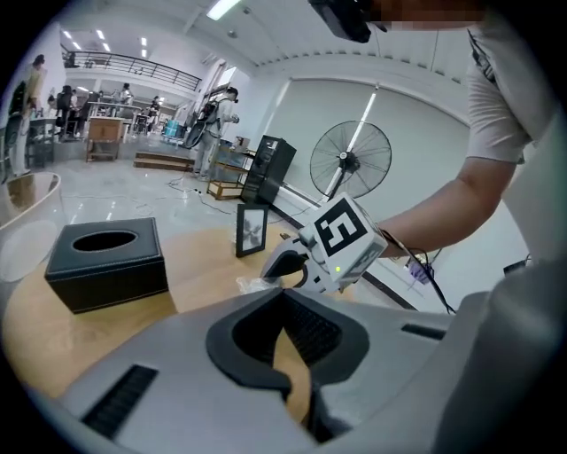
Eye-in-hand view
Out of point (188, 169) and point (337, 109), the one further from the camera is point (188, 169).
The distance between the lens and point (350, 107) is 1.5 m.
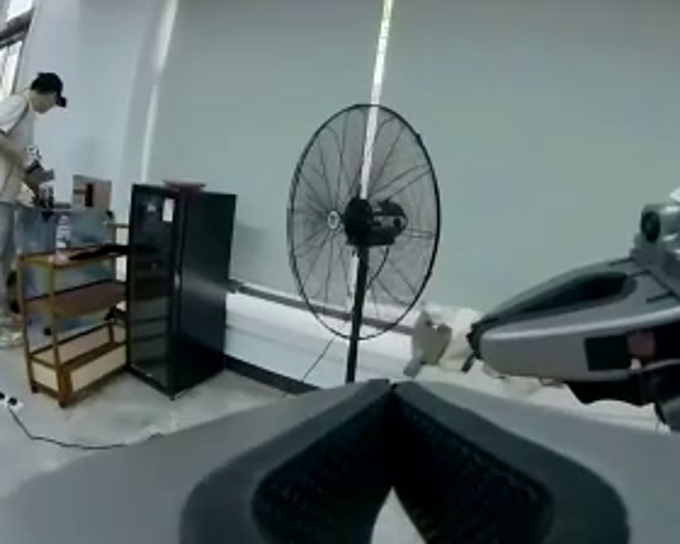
Out of point (173, 103) and point (377, 197), the one further from the camera is point (173, 103).
The distance between the lens and point (474, 125) is 1.6 m.
